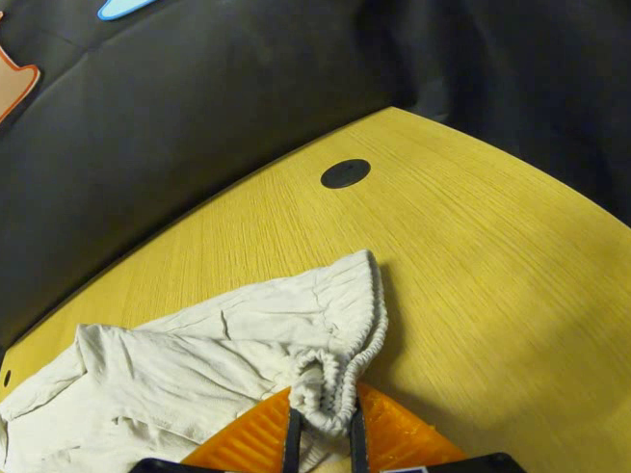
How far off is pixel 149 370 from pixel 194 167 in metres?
0.299

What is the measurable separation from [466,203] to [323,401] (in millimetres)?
181

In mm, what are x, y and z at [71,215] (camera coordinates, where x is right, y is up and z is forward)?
(-360, 46, 352)

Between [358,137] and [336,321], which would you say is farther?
[358,137]

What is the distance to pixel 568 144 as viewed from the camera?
335mm

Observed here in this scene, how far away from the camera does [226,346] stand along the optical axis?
180 mm

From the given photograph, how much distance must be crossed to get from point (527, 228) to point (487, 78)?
0.375 m

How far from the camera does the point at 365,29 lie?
32.5 centimetres

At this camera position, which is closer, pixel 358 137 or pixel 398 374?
pixel 398 374

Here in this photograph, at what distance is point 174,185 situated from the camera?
388 millimetres

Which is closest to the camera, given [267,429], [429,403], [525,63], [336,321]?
[267,429]

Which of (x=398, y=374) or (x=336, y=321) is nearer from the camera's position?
(x=398, y=374)

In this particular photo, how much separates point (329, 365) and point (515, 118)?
0.503 metres

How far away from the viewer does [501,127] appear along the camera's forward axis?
0.423 m

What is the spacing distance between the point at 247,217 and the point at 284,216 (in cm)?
5.5

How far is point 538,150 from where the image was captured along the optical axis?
395 mm

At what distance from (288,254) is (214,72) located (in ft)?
0.893

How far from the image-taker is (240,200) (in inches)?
14.71

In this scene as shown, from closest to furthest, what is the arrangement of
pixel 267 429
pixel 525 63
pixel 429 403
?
pixel 267 429, pixel 429 403, pixel 525 63

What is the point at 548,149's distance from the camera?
1.237 ft

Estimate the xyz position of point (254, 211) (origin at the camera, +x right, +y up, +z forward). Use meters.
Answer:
(-0.067, 0.032, 0.335)

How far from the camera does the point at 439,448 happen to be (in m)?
0.071

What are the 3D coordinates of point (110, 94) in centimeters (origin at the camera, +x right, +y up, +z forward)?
(-25.4, 20.8, 28.3)
